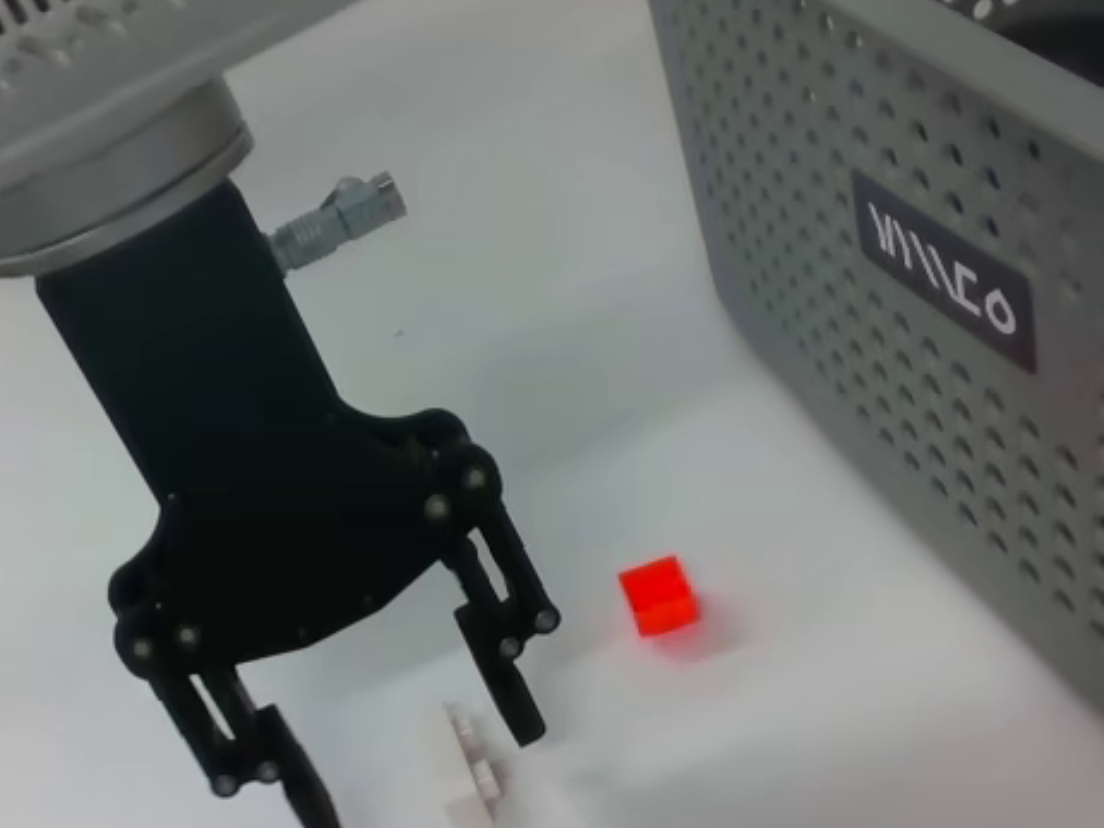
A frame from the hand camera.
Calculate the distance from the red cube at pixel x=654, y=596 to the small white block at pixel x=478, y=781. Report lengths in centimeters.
6.5
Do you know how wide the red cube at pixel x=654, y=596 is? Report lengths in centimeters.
1.5
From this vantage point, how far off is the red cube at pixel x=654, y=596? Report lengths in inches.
14.5
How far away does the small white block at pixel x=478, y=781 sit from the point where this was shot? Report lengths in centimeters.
35.3
